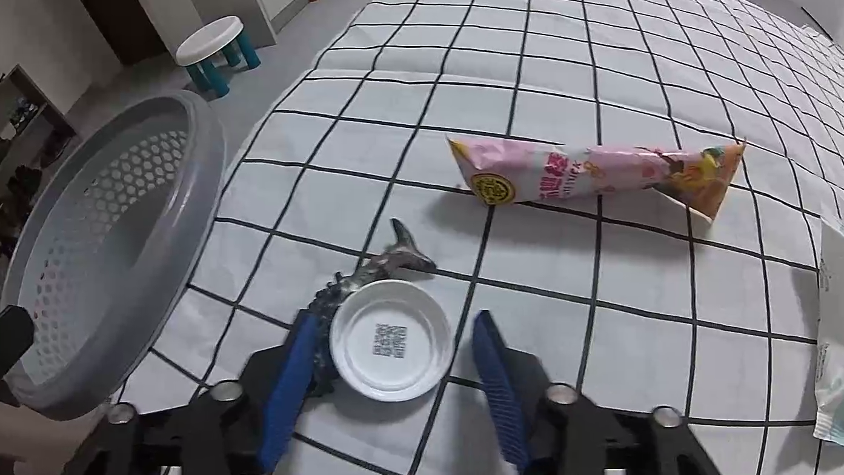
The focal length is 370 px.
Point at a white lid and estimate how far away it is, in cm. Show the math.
Location: (392, 346)
Opposite edges: (334, 360), (447, 322)
Size in the image = √((447 − 334)² + (360 − 322)²) = 119 px
Actual size ≈ 3.9 cm
Distance from the camera = focal length × actual size ÷ size in the image = 370 × 3.9 ÷ 119 = 12.1 cm
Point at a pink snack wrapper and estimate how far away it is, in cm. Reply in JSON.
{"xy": [504, 171], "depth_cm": 13.2}
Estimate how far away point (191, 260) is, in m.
0.165
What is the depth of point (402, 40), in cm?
23.8
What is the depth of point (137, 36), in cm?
156.7
